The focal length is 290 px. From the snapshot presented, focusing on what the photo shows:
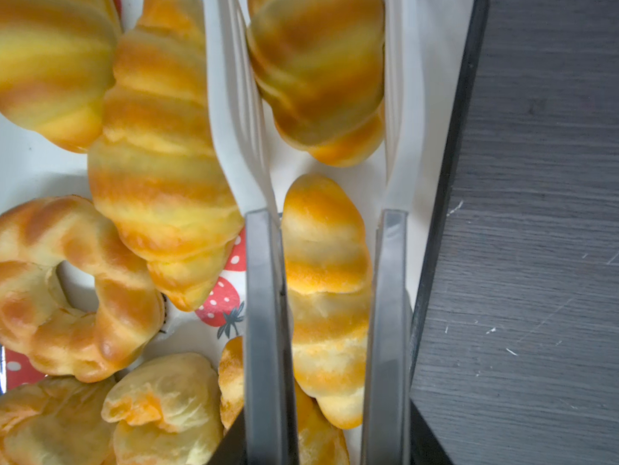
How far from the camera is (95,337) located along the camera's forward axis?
0.17m

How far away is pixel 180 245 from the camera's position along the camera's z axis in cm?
13.8

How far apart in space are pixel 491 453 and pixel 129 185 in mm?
250

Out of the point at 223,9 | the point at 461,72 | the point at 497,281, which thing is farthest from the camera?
the point at 497,281

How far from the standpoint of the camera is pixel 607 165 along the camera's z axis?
0.14 meters

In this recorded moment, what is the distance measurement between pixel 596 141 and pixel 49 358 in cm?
32.2

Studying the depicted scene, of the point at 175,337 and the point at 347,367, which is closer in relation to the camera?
the point at 347,367

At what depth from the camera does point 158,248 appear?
5.44 inches

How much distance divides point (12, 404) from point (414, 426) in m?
0.22

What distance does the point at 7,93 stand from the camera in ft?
0.45

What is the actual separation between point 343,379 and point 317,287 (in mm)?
45

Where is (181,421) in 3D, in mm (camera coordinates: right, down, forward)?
(-67, 94, 159)

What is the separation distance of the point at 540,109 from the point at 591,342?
0.417ft

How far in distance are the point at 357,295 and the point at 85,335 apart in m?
0.16

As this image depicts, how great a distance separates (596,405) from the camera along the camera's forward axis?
16.1 cm

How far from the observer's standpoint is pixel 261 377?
0.06 meters

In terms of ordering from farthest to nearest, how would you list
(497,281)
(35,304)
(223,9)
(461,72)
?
(35,304) → (497,281) → (461,72) → (223,9)

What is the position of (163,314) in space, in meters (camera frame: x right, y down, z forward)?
(-0.090, 0.048, 0.185)

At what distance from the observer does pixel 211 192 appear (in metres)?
0.13

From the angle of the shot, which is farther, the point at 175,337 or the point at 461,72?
the point at 175,337

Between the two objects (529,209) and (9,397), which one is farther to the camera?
(9,397)

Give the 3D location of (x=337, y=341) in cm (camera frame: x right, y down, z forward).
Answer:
(1.3, 4.8, 13.6)

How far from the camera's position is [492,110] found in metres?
0.14
